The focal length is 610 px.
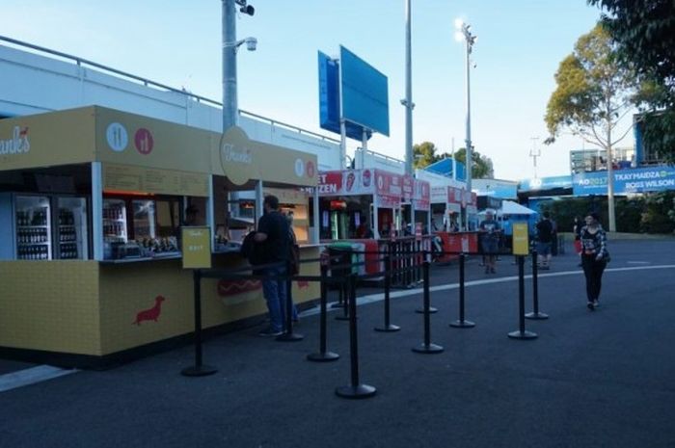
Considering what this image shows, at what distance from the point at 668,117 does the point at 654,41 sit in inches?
27.3

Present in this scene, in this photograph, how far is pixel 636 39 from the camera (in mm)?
4852

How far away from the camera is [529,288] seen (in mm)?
13984

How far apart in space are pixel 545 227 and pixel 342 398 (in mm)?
15640

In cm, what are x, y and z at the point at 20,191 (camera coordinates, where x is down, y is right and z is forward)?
(-54, -526, 1009)

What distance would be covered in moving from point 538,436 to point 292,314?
5.52 meters

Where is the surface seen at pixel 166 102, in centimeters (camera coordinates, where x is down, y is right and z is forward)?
(-294, -415, 1473)

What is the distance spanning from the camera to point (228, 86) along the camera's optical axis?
38.1 ft

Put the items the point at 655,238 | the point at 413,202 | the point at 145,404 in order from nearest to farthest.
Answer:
the point at 145,404, the point at 413,202, the point at 655,238

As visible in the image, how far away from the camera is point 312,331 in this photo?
9.29m

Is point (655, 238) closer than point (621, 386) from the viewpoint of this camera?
No

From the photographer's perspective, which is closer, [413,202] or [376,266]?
[376,266]

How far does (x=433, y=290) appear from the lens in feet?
46.3

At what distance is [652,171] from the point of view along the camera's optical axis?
151 feet

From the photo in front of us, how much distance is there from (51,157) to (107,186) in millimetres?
784

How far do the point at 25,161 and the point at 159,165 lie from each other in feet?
5.21

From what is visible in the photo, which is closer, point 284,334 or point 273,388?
point 273,388

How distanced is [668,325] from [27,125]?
31.0 ft

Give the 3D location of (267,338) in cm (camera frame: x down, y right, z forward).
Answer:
(166, -101, 878)

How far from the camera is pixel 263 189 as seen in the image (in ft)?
44.9

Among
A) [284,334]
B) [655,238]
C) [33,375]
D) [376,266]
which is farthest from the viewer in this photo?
[655,238]

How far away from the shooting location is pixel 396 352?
7758mm

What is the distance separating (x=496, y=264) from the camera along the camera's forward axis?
2208 centimetres
